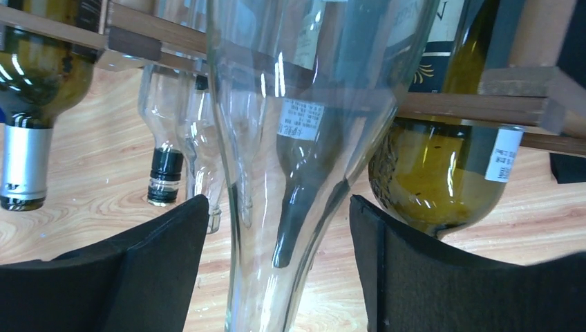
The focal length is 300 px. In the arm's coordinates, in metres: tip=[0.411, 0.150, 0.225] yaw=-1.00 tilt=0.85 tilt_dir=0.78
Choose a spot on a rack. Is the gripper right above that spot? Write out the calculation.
Rack: at (531, 91)
Spot straight below the gripper: (278, 203)
Offset right in the picture ~ 0.090 m
Offset up in the picture ~ 0.044 m
Picture right, in the arm's axes = (cos(yaw), sin(yaw)) = (cos(-1.00), sin(-1.00)) = (0.540, -0.841)
Picture up, in the arm's axes = (-sin(yaw), cos(yaw)) = (0.841, 0.540)
Move = offset right * picture right + offset up * picture up = 0.090 * (0.540, -0.841) + 0.044 * (0.841, 0.540) = (0.086, -0.052) m
New position = tip + move = (0.411, 0.150) + (0.086, -0.052) = (0.497, 0.098) m
Length of the move = sqrt(0.086**2 + (-0.052)**2) = 0.100 m
Lined up (within 0.02 m)? 0.100 >= 0.02, so no
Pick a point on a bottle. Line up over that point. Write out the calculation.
Bottle: at (45, 63)
Spot straight below the gripper: (278, 203)
Offset right in the picture ~ -0.178 m
Offset up in the picture ~ 0.088 m
Picture right, in the arm's axes = (cos(yaw), sin(yaw)) = (cos(-1.00), sin(-1.00)) = (0.540, -0.841)
Picture up, in the arm's axes = (-sin(yaw), cos(yaw)) = (0.841, 0.540)
Move = offset right * picture right + offset up * picture up = -0.178 * (0.540, -0.841) + 0.088 * (0.841, 0.540) = (-0.022, 0.197) m
New position = tip + move = (0.411, 0.150) + (-0.022, 0.197) = (0.389, 0.347) m
Length of the move = sqrt((-0.022)**2 + 0.197**2) = 0.198 m
Already lined up (within 0.02 m)? 0.198 >= 0.02, so no
